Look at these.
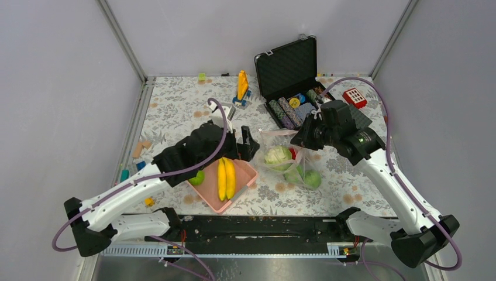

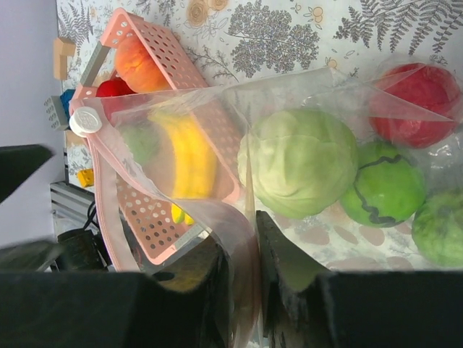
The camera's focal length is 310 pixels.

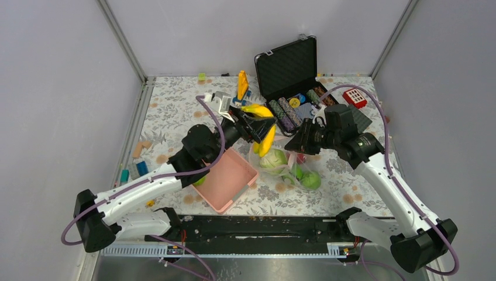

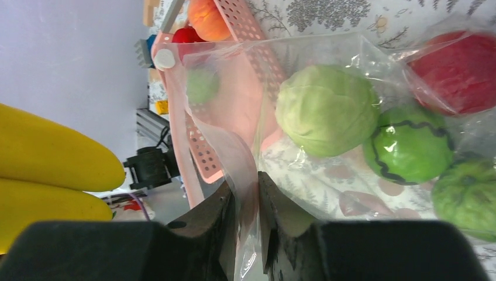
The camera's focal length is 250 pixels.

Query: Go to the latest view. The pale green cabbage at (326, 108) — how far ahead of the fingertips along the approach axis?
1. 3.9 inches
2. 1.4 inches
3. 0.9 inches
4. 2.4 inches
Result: 1. 3.9 inches
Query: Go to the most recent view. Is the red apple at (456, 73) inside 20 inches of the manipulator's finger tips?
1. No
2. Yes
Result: 2. Yes
